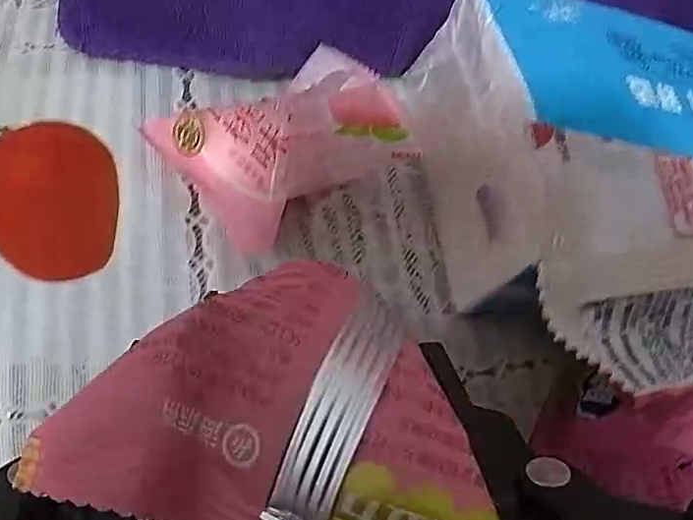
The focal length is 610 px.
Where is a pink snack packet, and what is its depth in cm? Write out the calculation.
Position in the image: (337, 126)
Edges: (199, 191), (376, 75)
Apparent span = √((376 - 199)² + (191 - 75)²) = 212 px
Real span ≈ 6.1 cm
Depth = focal length · real span / apparent span = 610 · 6.1 / 212 = 17.6 cm
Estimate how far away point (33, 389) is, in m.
0.135
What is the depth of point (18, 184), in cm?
16.1
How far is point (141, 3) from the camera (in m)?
0.175
